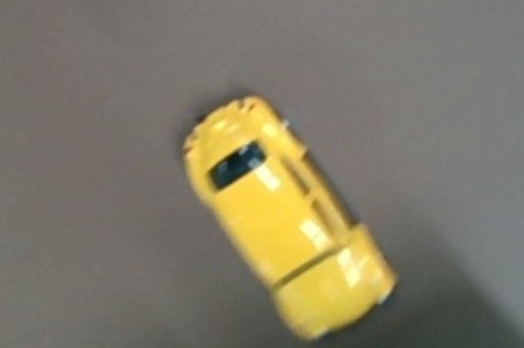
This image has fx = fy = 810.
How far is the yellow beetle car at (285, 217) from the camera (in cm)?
33.2
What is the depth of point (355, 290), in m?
0.325
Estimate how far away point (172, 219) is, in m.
0.365
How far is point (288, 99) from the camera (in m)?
0.350
